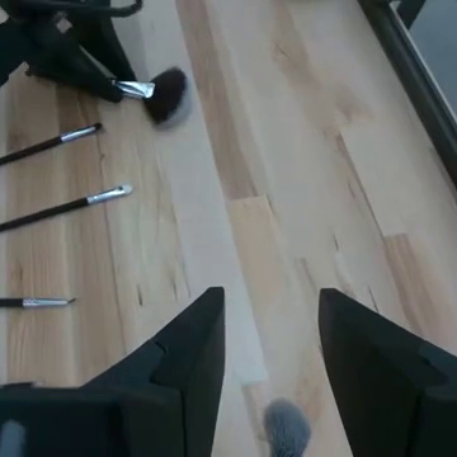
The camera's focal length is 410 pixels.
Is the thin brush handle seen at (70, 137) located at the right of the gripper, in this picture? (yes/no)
no

